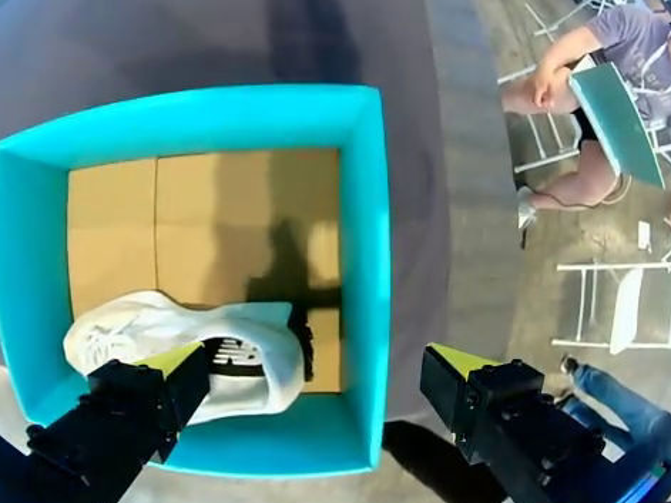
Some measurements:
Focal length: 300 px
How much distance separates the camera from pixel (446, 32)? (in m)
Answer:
About 0.338 m from the camera.
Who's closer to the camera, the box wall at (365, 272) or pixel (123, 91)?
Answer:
It's the box wall at (365, 272).
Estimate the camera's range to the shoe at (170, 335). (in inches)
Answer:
Looks like 8.5 in.
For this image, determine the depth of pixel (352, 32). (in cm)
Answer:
Roughly 31.9 cm from the viewpoint.
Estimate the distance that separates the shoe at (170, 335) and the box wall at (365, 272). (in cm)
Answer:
Close to 16.7 cm.
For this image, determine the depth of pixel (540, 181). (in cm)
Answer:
The depth is 121.5 cm.
